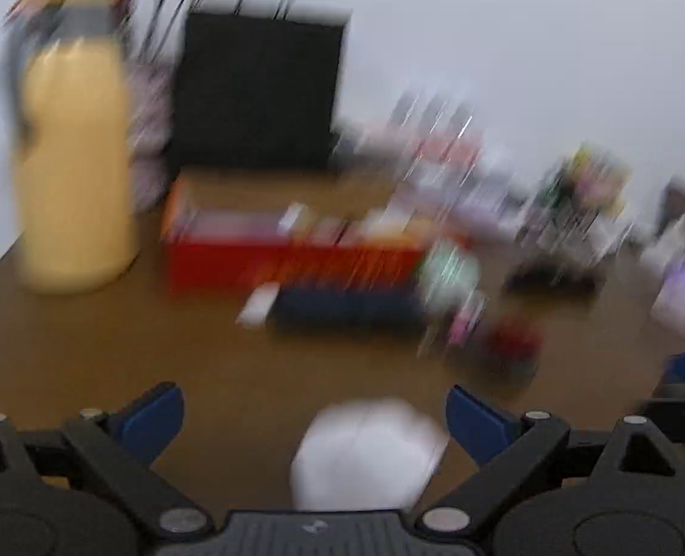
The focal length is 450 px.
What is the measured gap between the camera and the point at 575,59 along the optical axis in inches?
32.84

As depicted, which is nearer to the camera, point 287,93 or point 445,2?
point 287,93

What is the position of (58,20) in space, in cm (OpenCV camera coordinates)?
(-26.7, -25.0, 31.1)

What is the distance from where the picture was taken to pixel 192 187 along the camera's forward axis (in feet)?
1.944

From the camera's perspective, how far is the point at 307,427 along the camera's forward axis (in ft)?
0.981

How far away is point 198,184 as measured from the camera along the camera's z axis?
59.3 centimetres

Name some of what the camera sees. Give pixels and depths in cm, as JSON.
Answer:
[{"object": "orange-rimmed cardboard box", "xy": [291, 249], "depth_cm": 43.4}, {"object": "black paper bag", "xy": [261, 89], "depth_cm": 63.0}, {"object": "yellow jug", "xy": [74, 173], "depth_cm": 36.8}]

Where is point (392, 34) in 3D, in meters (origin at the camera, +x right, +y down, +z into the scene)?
(0.097, -0.448, 0.734)

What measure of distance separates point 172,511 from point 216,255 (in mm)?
372

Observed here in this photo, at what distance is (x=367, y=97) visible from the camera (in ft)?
2.559

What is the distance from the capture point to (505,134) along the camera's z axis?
0.878 metres

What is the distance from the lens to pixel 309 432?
28.7cm

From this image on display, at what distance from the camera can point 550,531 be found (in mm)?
54

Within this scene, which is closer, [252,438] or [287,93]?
[252,438]

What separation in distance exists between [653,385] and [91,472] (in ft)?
1.704

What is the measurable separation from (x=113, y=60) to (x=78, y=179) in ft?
0.422

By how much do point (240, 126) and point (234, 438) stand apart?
50.8cm
